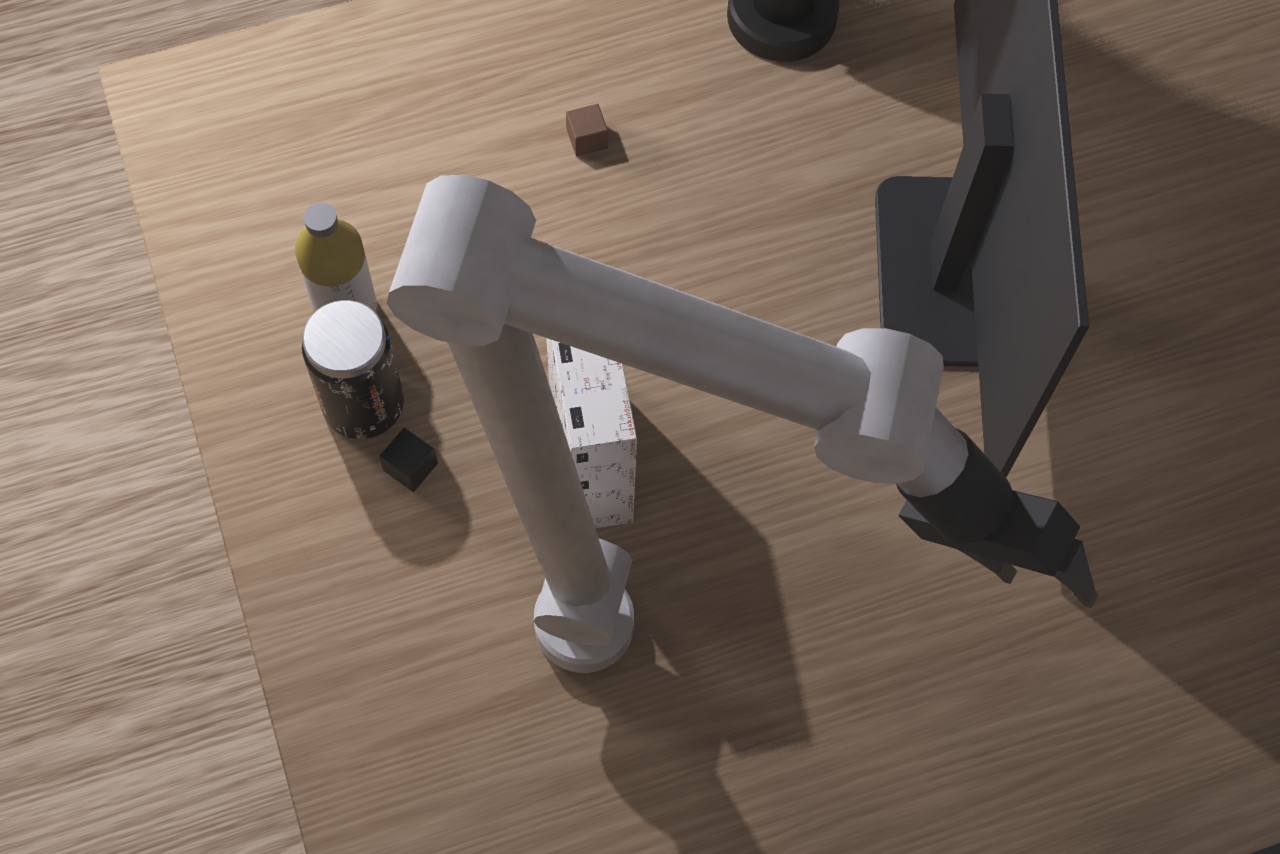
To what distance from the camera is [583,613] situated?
153.5cm

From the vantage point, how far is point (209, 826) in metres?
2.523

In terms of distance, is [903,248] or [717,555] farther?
[903,248]

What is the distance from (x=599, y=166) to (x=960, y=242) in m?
0.400

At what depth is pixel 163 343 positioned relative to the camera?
283.2 cm

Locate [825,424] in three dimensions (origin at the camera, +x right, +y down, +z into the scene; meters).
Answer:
(0.118, -0.002, 1.129)

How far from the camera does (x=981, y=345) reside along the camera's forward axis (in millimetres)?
1697

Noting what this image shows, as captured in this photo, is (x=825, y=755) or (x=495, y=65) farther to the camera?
(x=495, y=65)

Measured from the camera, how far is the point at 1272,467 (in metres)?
1.756

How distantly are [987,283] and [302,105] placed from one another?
76.0cm

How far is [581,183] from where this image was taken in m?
1.874

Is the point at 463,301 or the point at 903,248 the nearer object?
the point at 463,301

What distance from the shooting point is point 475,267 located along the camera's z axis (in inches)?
40.56

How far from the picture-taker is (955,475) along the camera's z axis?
1174 millimetres

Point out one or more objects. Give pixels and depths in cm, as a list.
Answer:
- jar (353, 369): 161.4 cm

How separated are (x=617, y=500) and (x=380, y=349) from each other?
26.1 cm

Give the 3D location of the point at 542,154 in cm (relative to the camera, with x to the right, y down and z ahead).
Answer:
(-10.4, -29.1, 188.8)

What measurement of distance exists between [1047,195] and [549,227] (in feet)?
1.934
